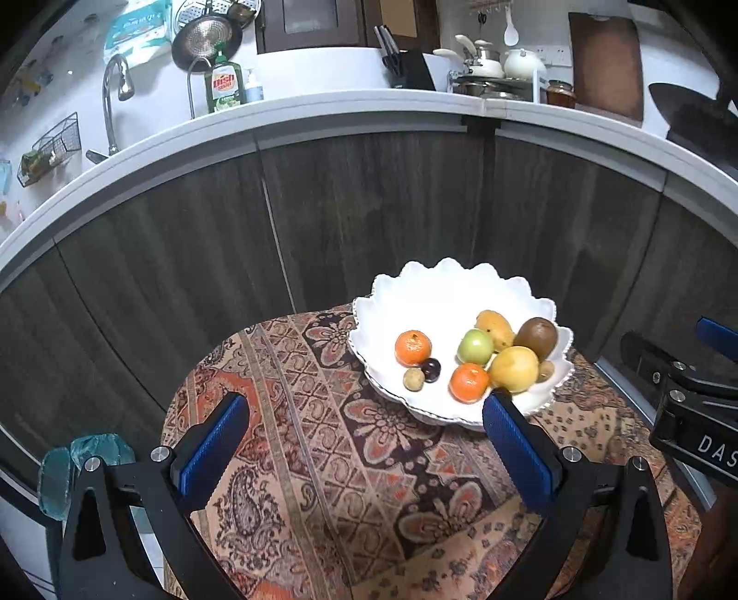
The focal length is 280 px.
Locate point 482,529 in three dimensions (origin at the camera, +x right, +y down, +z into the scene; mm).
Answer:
(112, 206, 195)

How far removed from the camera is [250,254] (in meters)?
0.443

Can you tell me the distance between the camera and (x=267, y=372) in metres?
0.369

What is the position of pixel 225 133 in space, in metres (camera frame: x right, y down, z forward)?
(-0.192, -0.249, 0.298)

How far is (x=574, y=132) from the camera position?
0.908 feet

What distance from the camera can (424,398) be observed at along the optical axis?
0.316 m

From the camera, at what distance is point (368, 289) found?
588 millimetres

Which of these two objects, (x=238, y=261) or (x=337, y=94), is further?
(x=238, y=261)

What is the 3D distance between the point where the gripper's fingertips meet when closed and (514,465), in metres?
0.076

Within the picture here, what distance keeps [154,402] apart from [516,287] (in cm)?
77.6

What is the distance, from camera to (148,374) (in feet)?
1.529

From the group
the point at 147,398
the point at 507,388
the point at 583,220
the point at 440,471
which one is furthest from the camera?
the point at 147,398

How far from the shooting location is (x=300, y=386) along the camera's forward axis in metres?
0.350

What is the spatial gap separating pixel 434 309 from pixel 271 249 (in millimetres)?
284

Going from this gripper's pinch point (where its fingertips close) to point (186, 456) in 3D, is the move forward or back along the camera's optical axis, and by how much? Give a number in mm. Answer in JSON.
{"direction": "back", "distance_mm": 66}

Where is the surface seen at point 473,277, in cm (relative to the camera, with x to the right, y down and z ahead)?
(17.1, -5.8, 42.4)

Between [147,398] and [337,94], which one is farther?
[147,398]

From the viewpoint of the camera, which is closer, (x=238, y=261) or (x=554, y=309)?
(x=554, y=309)

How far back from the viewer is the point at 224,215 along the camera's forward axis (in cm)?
38.6

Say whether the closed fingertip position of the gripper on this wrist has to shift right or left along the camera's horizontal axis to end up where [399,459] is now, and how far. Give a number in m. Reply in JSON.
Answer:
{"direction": "right", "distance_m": 0.036}

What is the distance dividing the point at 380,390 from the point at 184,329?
0.410m

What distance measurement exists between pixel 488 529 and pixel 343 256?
478 millimetres

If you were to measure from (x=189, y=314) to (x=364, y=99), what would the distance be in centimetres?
47.0

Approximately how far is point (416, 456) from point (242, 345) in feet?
0.989

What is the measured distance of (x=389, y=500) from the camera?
234mm

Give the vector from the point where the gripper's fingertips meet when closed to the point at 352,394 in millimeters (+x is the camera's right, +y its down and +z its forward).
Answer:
(-16, 64, 207)

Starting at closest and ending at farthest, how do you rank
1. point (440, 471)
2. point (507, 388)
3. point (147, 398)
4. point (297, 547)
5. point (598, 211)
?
point (297, 547) → point (440, 471) → point (507, 388) → point (598, 211) → point (147, 398)
